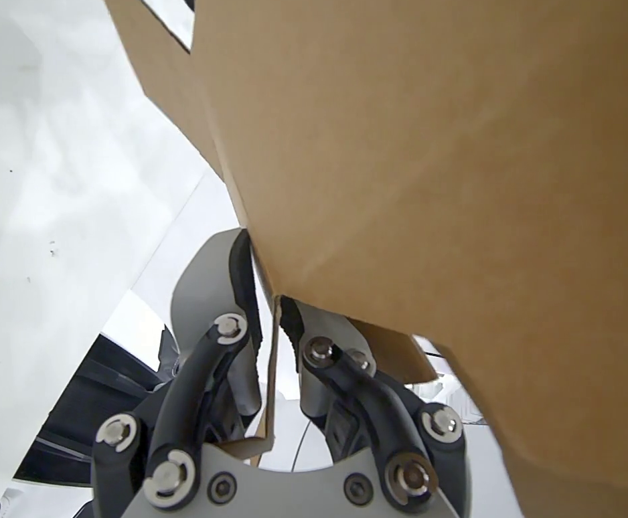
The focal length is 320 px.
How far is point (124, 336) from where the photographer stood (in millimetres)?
775

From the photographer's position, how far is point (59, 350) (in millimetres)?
253

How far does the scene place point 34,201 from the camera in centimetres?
21.9

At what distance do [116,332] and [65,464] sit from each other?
1.049 ft

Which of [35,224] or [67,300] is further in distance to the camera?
[67,300]

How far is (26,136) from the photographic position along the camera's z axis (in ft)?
0.676

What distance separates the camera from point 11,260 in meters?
0.207

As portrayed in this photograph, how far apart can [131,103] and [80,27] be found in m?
0.072

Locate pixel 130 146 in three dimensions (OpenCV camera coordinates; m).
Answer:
(-0.181, -0.111, 0.302)

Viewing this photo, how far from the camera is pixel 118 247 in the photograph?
1.001 ft

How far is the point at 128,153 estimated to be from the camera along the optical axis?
30.0 centimetres

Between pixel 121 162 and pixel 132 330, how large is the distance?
0.649 meters

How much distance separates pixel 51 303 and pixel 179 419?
0.259 m

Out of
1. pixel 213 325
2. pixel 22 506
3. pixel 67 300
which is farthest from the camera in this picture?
pixel 22 506

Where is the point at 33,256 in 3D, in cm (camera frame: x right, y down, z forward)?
(-21.4, -0.2, 22.2)

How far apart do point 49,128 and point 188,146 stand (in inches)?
7.13

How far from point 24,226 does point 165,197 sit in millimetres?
163

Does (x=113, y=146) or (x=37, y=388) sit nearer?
(x=37, y=388)

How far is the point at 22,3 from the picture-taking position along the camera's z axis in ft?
0.615

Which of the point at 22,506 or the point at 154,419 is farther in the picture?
the point at 22,506

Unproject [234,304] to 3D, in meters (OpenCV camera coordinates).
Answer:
(-0.023, 0.014, 0.093)

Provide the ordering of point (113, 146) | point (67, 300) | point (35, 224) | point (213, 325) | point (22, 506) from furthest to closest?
1. point (22, 506)
2. point (113, 146)
3. point (67, 300)
4. point (35, 224)
5. point (213, 325)

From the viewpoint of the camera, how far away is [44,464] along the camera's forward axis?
60.5 cm
